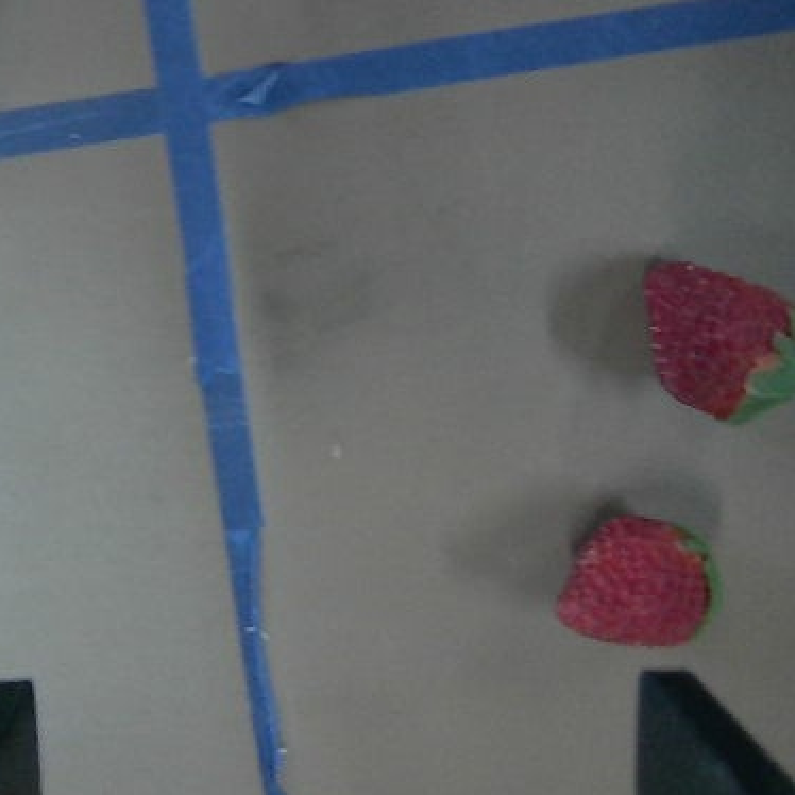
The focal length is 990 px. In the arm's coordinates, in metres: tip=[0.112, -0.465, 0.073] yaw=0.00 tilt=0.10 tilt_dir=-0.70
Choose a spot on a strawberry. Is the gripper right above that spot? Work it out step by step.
Strawberry: pixel (732, 345)
Going straight down, the gripper lands at: (282, 524)
Error right in the image: about 0.094 m
Error up in the image: about 0.046 m
Image right, in the arm's axes = (cos(yaw), sin(yaw)) = (cos(0.00), sin(0.00)) = (1.000, 0.000)
Image up, in the arm's axes = (-sin(yaw), cos(yaw)) = (0.000, 1.000)
Move = error right * image right + error up * image up = 0.094 * (1.000, 0.000) + 0.046 * (0.000, 1.000) = (0.094, 0.046) m
Goal = tip + move = (0.112, -0.465) + (0.094, 0.046) = (0.206, -0.419) m
Distance to move = sqrt(0.094^2 + 0.046^2) = 0.105 m
Lined up (within 0.02 m)? 0.105 >= 0.02, so no
